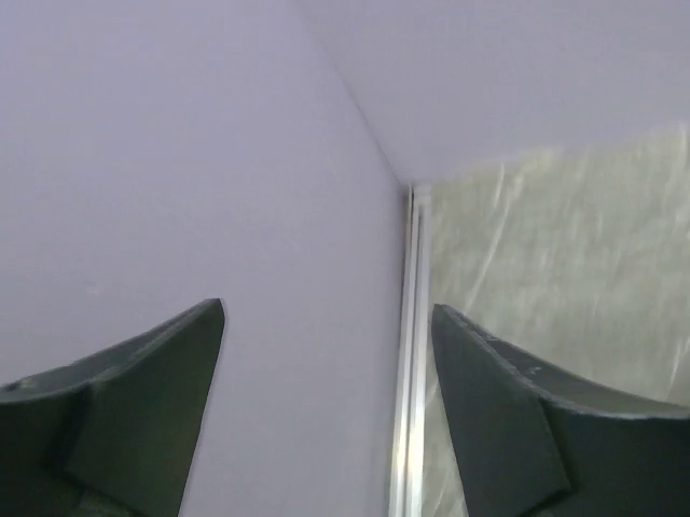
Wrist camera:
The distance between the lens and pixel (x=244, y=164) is 36.9 centimeters.
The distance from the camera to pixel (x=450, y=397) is 12.3 centimeters.
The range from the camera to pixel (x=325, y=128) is 51.6 centimeters.
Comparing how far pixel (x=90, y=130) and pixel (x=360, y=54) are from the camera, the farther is pixel (x=360, y=54).
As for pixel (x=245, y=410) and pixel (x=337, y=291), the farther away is pixel (x=337, y=291).
